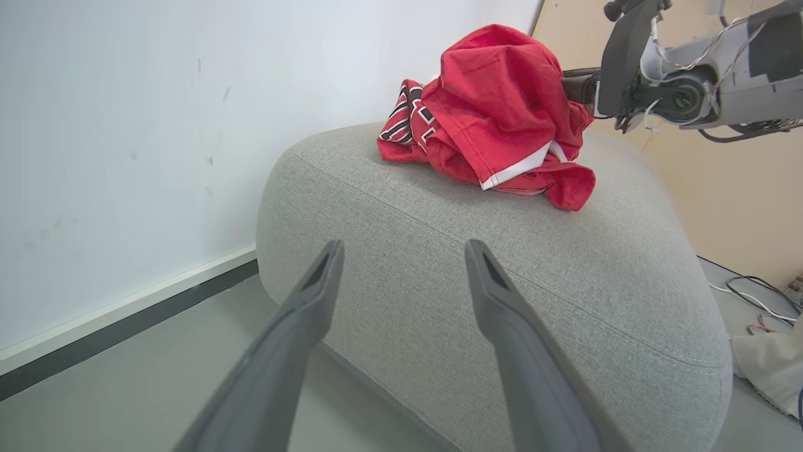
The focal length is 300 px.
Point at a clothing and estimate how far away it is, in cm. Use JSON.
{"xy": [502, 118], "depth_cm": 29.8}
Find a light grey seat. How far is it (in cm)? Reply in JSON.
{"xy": [577, 268], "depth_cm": 27.2}
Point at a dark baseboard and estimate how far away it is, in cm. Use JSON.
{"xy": [127, 324], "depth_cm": 43.1}
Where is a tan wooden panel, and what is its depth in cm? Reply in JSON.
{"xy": [740, 188], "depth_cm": 107.1}
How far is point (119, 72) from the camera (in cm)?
31.2
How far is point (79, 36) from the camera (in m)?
0.272
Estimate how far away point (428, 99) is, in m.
0.328
